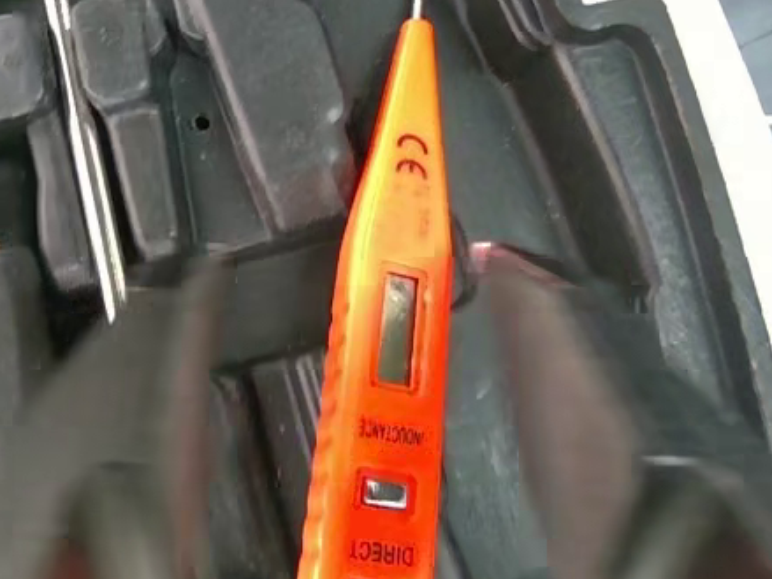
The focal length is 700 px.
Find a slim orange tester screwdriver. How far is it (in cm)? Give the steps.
Location: (384, 337)
Endpoints: (335, 290), (449, 305)
Apparent span = √((449 - 335)² + (305 - 290)²) = 115 px
True span ≈ 1.7 cm
Depth = focal length × true span / apparent span = 700 × 1.7 / 115 = 10.3 cm
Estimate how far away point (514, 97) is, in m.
0.13
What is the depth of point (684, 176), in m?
0.11
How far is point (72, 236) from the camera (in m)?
0.12
